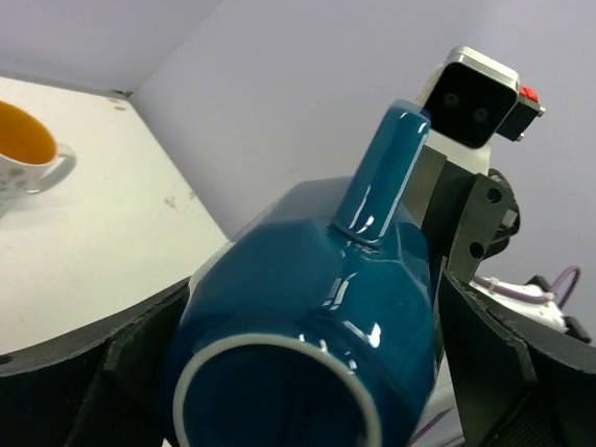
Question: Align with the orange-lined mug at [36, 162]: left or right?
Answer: left

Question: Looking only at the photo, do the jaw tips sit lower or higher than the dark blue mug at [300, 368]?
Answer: higher

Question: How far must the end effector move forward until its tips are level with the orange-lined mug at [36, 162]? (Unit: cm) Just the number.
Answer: 26.8

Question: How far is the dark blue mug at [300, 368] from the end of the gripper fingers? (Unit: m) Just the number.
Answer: 0.054

